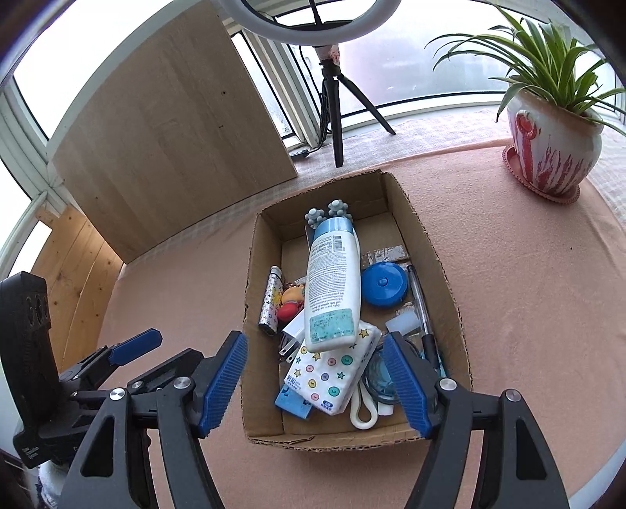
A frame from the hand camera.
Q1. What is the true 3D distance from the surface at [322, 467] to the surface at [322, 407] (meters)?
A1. 0.08 m

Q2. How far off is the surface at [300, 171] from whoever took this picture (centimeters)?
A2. 44 cm

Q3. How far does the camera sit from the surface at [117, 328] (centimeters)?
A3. 40 cm

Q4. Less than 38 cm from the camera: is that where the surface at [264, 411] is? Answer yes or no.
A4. Yes

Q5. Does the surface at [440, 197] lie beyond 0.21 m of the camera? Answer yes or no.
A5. Yes

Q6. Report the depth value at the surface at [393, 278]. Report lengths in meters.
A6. 0.23 m

